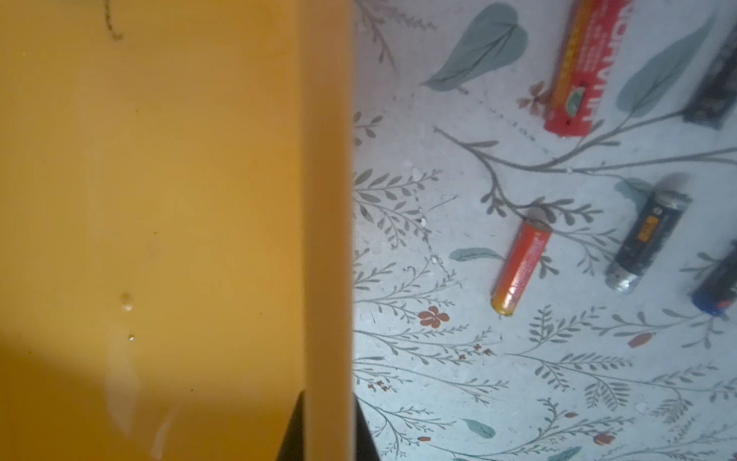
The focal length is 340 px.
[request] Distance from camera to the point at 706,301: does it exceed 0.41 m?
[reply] Nope
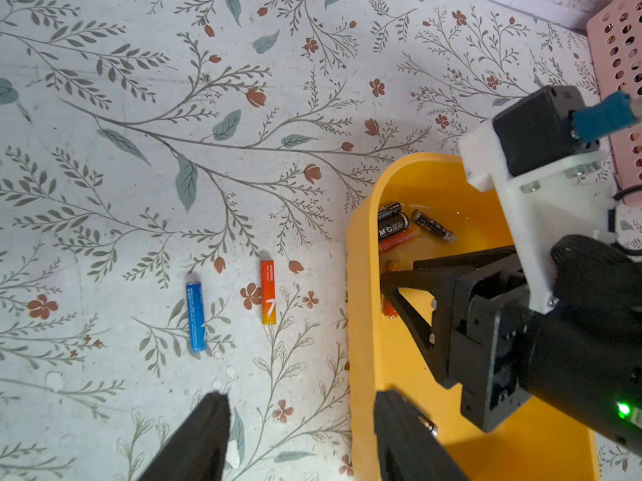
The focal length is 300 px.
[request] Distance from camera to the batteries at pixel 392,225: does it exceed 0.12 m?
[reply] Yep
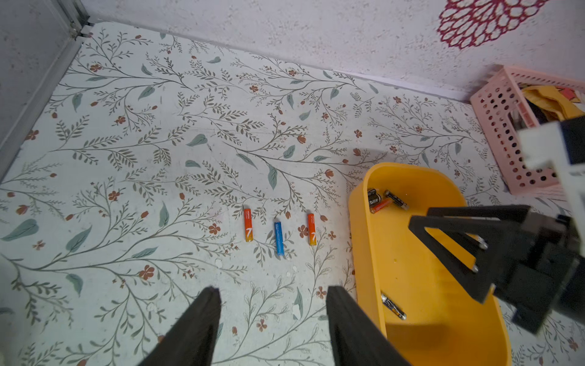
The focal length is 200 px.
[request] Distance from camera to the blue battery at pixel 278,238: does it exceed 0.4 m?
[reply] Nope
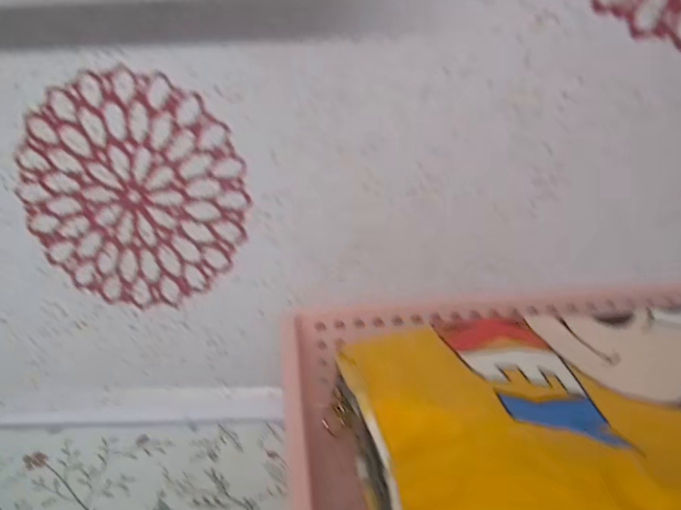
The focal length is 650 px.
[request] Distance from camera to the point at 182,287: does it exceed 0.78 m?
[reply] Nope
